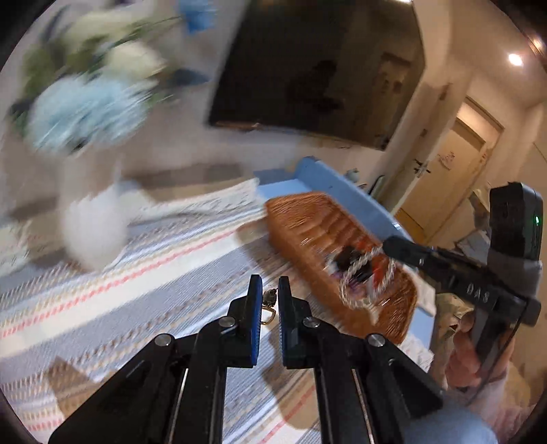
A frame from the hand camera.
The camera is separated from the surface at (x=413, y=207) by 124.1 in.
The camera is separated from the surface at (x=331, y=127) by 16.6 in.
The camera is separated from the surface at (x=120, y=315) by 7.0 in.
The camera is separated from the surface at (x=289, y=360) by 2.5 in.
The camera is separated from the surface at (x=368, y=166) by 50.0 in.
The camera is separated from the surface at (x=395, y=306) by 12.0 in.
